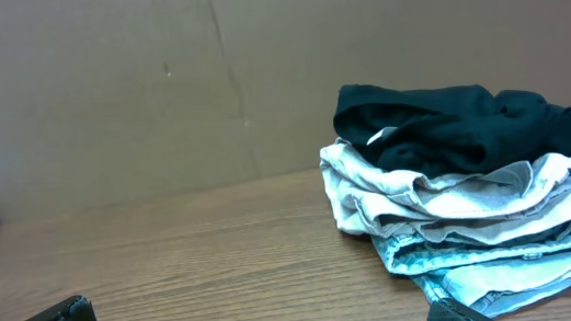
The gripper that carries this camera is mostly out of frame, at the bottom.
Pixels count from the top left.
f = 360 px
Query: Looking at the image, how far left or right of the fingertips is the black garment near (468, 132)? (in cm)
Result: 17.6 centimetres right.
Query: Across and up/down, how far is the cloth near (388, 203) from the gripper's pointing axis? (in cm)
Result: 11.5 centimetres right; 7.7 centimetres down.
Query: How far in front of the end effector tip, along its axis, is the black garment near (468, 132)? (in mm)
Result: About 222 millimetres.
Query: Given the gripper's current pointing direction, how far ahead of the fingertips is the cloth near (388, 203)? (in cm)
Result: About 21.5 centimetres.
